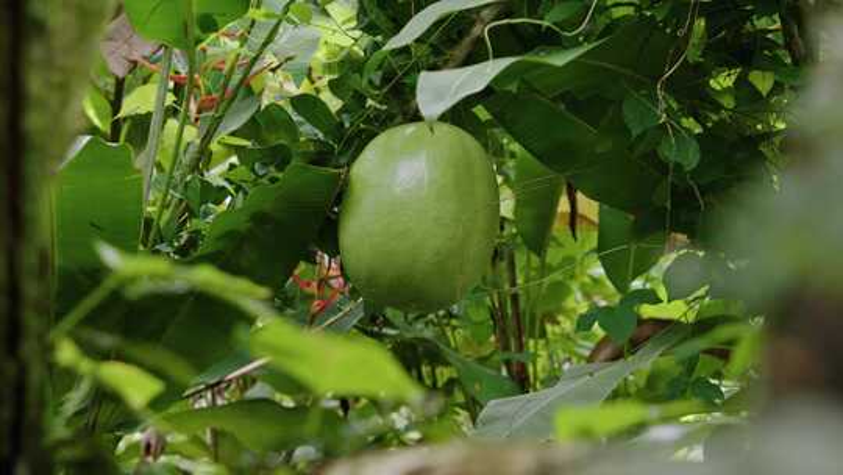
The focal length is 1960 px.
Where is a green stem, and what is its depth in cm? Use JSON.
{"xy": [156, 128], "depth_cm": 247.8}
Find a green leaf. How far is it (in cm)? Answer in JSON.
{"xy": [567, 394], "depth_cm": 227.7}
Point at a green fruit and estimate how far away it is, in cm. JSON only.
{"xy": [419, 217], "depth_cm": 217.4}
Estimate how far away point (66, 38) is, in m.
1.259
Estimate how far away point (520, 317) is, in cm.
328.0
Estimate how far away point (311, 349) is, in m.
1.222
